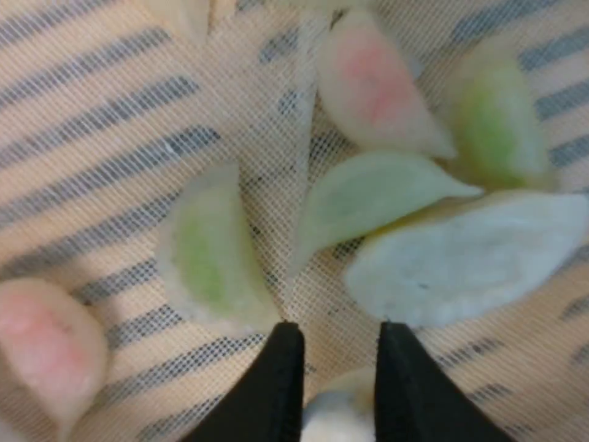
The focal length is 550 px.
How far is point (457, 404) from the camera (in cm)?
8.3
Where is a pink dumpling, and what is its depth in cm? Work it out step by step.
Location: (373, 86)
Endpoints: (333, 122), (414, 77)
Size in pixels = √((414 - 333)² + (122 - 77)²) = 93 px
Real size ≈ 2.3 cm
Depth = focal length · real size / size in pixels = 550 · 2.3 / 93 = 13.6 cm
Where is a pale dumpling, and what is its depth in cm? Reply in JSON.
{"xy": [336, 415], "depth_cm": 12.1}
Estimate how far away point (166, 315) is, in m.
0.15
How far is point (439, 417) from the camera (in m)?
0.08
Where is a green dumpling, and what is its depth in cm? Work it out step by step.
Location: (210, 251)
Endpoints: (187, 182), (231, 336)
Size in pixels = √((231 - 187)² + (336 - 182)²) = 160 px
Real size ≈ 4.3 cm
Depth = focal length · real size / size in pixels = 550 · 4.3 / 160 = 14.8 cm
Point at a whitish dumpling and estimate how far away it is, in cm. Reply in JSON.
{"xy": [468, 257], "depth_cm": 14.3}
